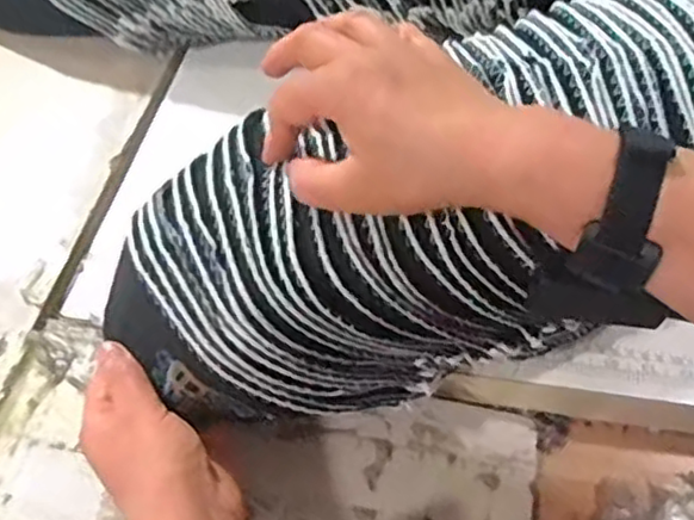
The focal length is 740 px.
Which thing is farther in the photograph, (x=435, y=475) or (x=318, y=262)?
(x=435, y=475)

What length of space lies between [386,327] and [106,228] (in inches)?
9.99

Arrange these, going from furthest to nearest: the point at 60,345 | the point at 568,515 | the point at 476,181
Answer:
the point at 60,345
the point at 568,515
the point at 476,181

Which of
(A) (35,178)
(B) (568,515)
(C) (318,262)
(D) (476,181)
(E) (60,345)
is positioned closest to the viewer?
(D) (476,181)

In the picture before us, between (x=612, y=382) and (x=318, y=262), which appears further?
(x=612, y=382)

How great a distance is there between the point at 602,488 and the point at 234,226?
28.4cm

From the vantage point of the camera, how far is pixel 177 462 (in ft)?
1.299

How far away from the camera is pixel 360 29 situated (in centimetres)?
40.2

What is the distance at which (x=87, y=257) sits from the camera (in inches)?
21.27

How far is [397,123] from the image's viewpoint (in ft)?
1.129

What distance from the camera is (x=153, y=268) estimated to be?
1.363 feet

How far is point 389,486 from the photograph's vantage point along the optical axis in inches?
17.85

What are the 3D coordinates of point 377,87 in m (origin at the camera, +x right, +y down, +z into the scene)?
(0.016, -0.079, 0.353)

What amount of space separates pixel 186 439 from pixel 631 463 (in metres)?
0.285

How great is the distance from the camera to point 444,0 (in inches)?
23.49

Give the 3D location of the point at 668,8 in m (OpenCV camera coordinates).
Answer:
(0.191, -0.149, 0.429)

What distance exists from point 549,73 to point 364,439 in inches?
9.86

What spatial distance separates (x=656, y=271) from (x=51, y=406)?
1.204 feet

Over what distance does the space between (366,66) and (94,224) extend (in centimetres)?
28.1

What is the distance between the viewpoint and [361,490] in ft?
1.483

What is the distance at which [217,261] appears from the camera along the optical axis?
0.404 meters

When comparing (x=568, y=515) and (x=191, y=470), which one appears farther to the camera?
(x=568, y=515)

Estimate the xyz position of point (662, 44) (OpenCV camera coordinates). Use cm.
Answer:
(17.9, -12.2, 40.8)
